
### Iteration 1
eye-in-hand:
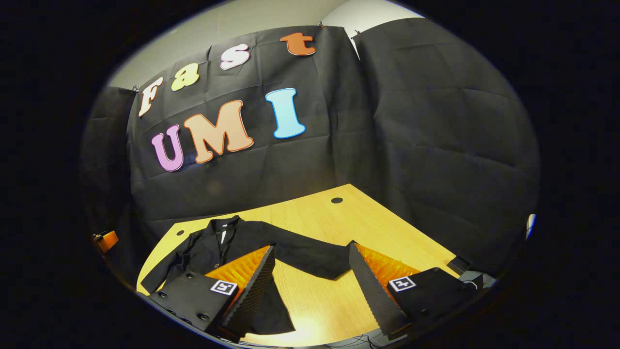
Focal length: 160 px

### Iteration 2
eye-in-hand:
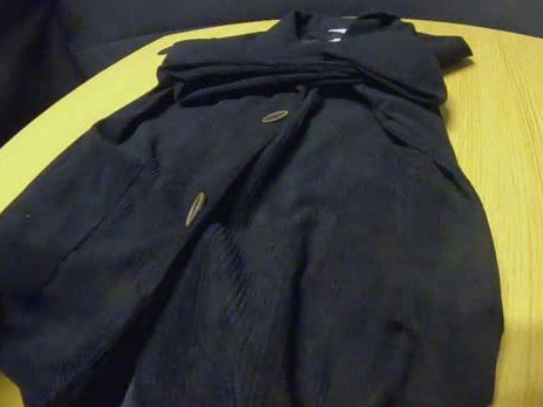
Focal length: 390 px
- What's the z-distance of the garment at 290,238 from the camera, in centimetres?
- 18.9 cm
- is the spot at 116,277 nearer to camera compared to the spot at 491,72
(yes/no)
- Yes
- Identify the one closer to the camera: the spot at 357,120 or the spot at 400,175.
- The spot at 400,175
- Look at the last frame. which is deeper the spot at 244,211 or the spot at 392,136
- The spot at 392,136
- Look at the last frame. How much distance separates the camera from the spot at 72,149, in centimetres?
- 31.4 cm
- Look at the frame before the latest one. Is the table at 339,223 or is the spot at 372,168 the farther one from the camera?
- The spot at 372,168
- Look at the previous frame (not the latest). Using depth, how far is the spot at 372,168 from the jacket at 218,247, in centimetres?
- 91.5 cm
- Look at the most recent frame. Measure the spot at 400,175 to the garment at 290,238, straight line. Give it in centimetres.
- 7.9 cm
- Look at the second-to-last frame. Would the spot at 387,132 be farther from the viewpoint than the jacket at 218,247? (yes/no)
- Yes
